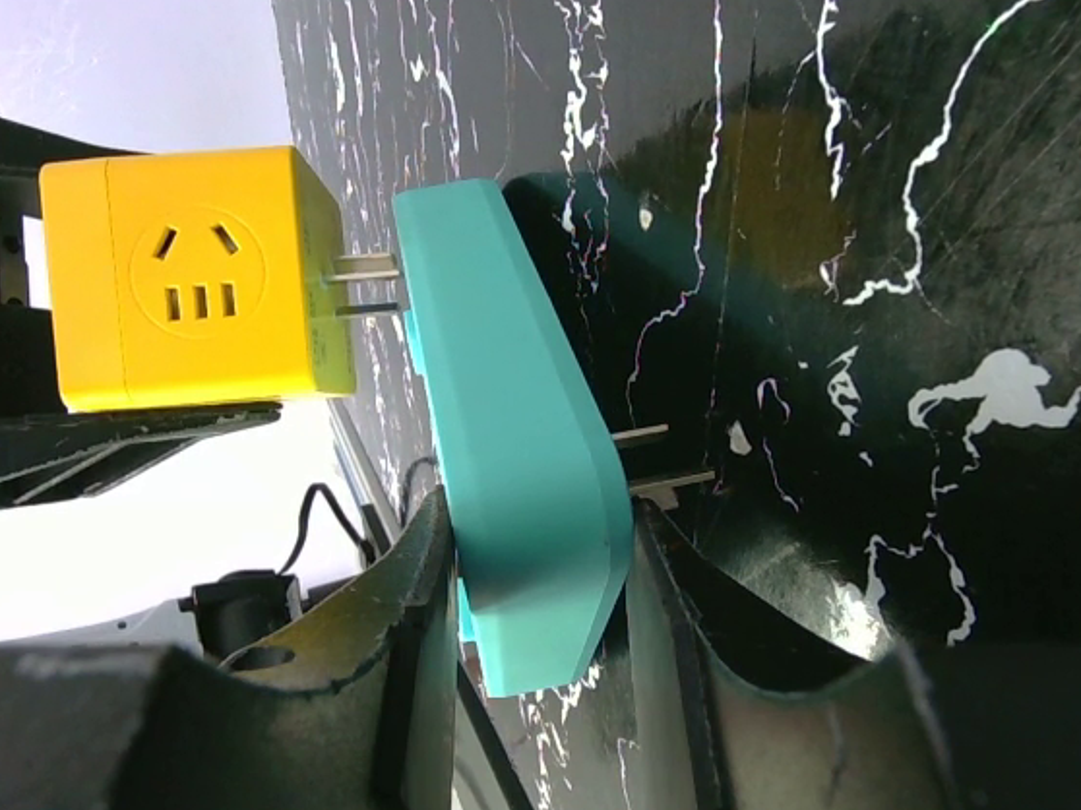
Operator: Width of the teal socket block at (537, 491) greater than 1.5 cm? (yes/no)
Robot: yes
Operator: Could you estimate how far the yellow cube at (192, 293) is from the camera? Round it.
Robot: 17 cm
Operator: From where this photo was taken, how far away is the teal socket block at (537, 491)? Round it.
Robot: 13 cm
